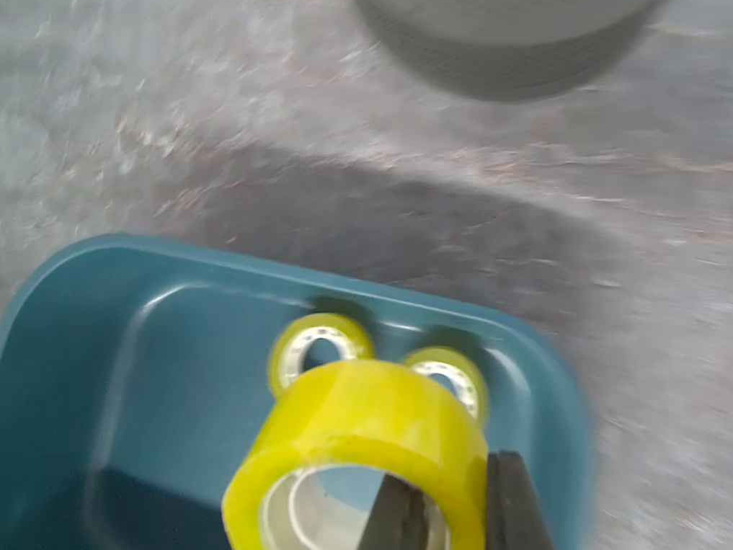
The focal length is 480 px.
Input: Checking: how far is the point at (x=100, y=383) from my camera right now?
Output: 11.1 inches
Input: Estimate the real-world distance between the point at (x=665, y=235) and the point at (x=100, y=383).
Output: 11.9 inches
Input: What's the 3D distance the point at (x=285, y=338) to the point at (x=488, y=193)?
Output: 5.0 inches
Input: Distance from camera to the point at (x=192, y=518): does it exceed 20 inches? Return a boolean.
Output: false
